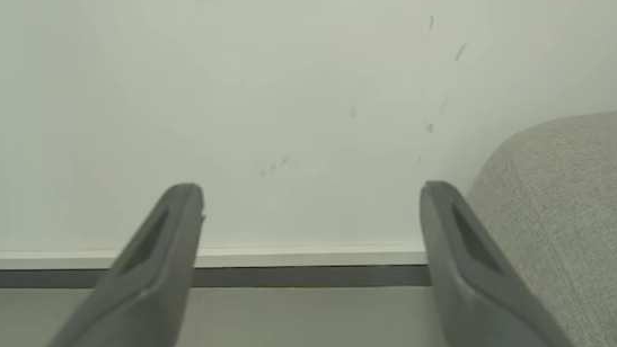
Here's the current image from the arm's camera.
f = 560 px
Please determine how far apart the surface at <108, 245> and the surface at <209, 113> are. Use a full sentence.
The vector from the surface at <108, 245> to the surface at <209, 113> has a length of 269 millimeters.
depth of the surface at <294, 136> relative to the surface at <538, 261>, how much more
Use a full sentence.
The additional distance from the camera to the surface at <294, 136>, beyond the surface at <538, 261>, is 301 millimeters.
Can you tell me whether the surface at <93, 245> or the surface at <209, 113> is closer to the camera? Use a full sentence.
In the depth comparison of the surface at <93, 245> and the surface at <209, 113>, the closer one is the surface at <209, 113>.
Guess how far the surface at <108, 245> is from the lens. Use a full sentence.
By my estimate, the surface at <108, 245> is 779 millimeters from the camera.
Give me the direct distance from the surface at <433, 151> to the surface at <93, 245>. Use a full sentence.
From the surface at <433, 151> to the surface at <93, 245> it is 495 millimeters.
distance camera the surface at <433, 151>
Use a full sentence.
In camera coordinates, the surface at <433, 151> has a depth of 655 millimeters.
